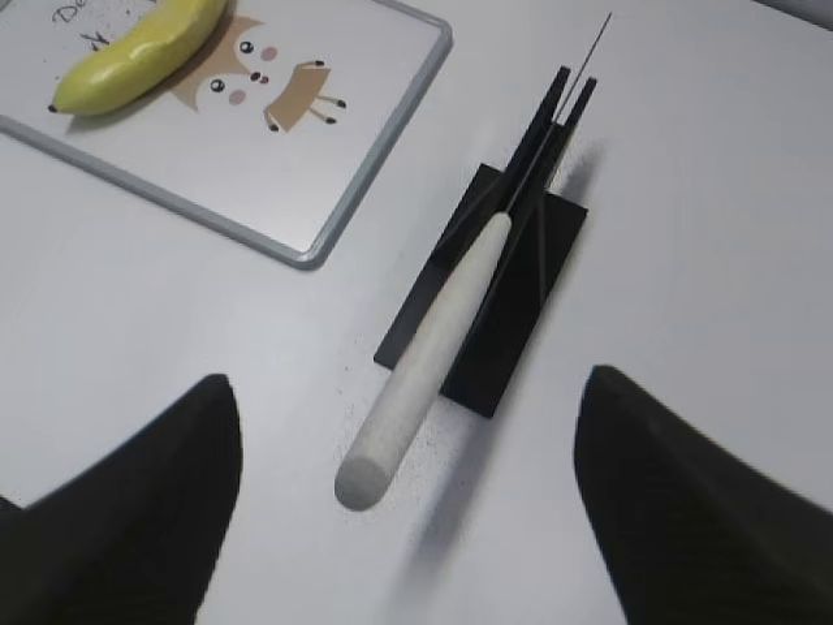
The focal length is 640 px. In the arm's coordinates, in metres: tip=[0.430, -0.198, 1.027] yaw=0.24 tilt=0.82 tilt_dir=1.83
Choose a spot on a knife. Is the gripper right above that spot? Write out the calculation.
Knife: pixel (435, 341)
Where the gripper would land: (415, 510)
Gap right in the picture ≈ 0.009 m
Gap up in the picture ≈ 0.050 m
Picture right, in the arm's axes = (cos(yaw), sin(yaw)) = (cos(0.24), sin(0.24)) = (0.971, 0.238)
Picture up, in the arm's axes = (-sin(yaw), cos(yaw)) = (-0.238, 0.971)
Move = gap right × picture right + gap up × picture up = 0.009 × (0.971, 0.238) + 0.050 × (-0.238, 0.971) = (-0.003, 0.051) m
Target = tip + move = (0.430, -0.198) + (-0.003, 0.051) = (0.427, -0.147) m
Length of the move = √((-0.003)² + 0.051²) = 0.051 m
Lined up (within 0.02 m)? 0.051 ≥ 0.02, so no
